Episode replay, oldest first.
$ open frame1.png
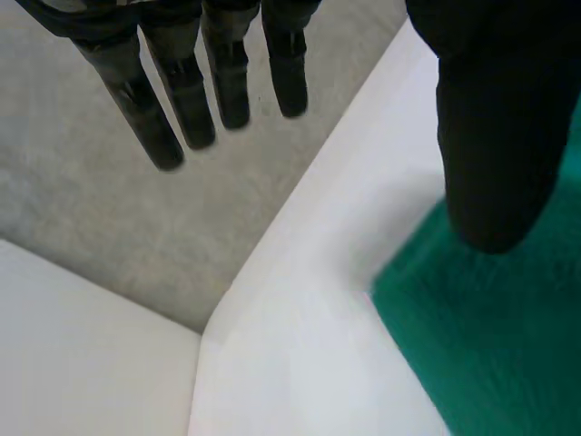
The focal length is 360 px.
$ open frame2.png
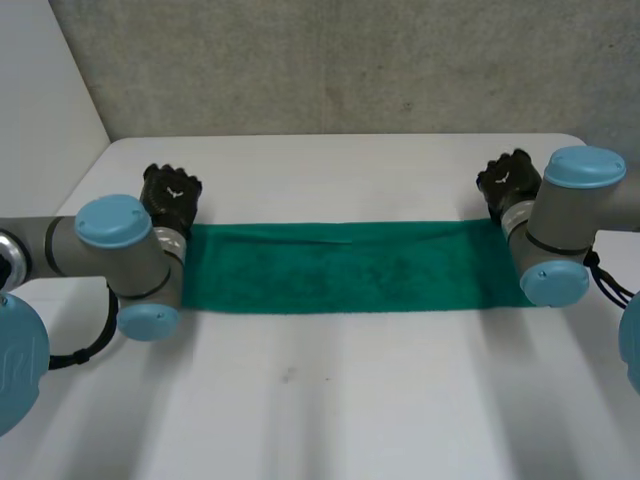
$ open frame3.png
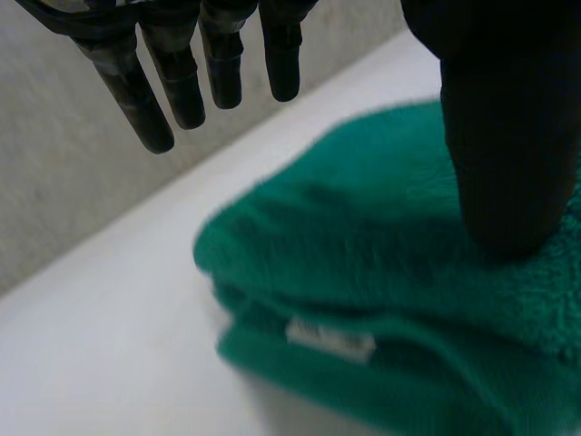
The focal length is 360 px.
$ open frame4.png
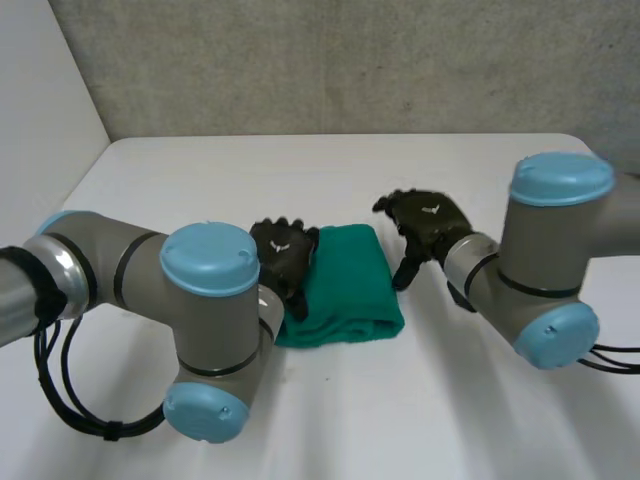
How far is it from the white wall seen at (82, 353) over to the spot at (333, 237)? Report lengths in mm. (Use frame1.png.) ~324 mm
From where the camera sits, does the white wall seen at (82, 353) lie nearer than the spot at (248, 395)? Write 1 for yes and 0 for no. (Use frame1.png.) 0
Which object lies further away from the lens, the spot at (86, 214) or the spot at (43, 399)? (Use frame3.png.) The spot at (86, 214) is farther.
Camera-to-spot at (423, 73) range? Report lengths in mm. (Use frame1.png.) I'd estimate 386 mm.
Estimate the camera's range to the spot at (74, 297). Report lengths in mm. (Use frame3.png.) About 444 mm.
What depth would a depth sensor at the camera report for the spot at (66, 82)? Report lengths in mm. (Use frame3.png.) I'd estimate 541 mm.
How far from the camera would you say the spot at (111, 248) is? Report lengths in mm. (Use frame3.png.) Around 519 mm.
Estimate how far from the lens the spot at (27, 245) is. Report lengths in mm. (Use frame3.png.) It's about 565 mm away.
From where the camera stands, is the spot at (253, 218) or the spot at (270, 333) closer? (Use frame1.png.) It looks like the spot at (270, 333) is nearer.
